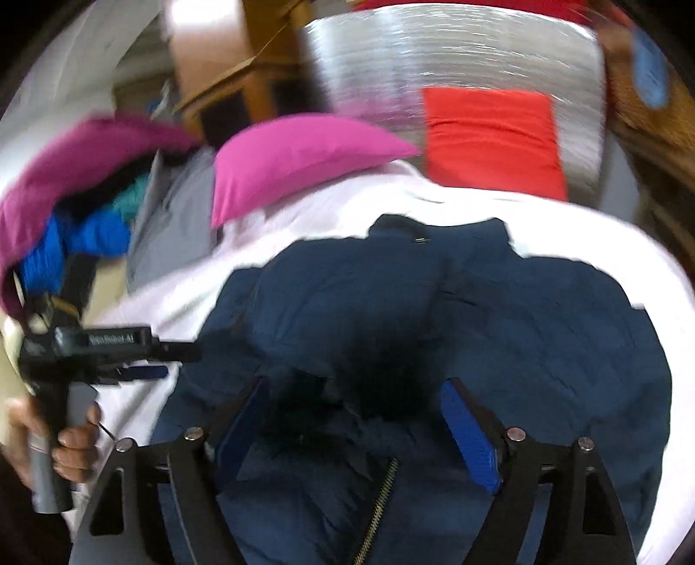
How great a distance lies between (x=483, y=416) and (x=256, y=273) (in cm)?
26.7

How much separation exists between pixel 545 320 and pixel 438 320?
0.346 ft

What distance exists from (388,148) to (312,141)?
0.14m

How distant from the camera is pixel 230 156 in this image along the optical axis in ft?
1.37

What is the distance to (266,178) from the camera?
1.322 feet

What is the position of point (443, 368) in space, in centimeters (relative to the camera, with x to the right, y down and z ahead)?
(7.2, 4.9, 19.8)

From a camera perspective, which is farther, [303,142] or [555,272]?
[303,142]

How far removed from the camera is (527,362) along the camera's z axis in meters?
0.18

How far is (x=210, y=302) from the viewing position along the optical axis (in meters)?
0.35

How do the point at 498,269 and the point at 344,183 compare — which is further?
the point at 344,183

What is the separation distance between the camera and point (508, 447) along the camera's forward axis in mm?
63

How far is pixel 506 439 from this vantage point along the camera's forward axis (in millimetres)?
66

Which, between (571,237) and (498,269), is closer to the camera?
(498,269)

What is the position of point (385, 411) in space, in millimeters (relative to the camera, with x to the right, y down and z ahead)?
(23, 75, 178)

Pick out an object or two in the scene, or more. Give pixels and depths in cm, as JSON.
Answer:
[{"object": "jacket", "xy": [542, 339], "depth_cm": 18.7}]

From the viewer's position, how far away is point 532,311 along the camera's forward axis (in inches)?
8.17

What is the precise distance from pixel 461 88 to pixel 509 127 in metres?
0.20

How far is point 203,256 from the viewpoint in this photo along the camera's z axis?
0.52 meters
